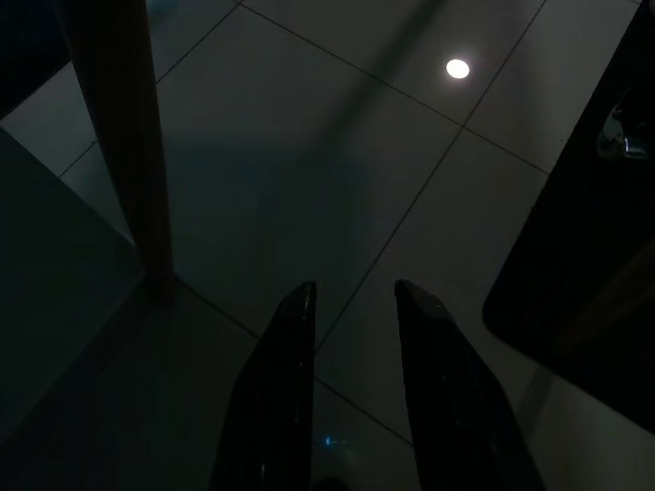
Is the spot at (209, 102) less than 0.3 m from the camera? Nope.
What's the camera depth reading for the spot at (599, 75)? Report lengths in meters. 0.876 m.
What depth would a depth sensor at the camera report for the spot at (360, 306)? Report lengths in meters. 0.717 m.
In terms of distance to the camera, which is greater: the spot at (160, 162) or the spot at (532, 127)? The spot at (532, 127).
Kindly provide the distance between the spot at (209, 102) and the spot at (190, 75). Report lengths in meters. 0.078 m.
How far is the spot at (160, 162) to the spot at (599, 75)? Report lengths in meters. 0.943 m.
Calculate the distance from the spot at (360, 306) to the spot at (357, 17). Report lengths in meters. 0.642 m.
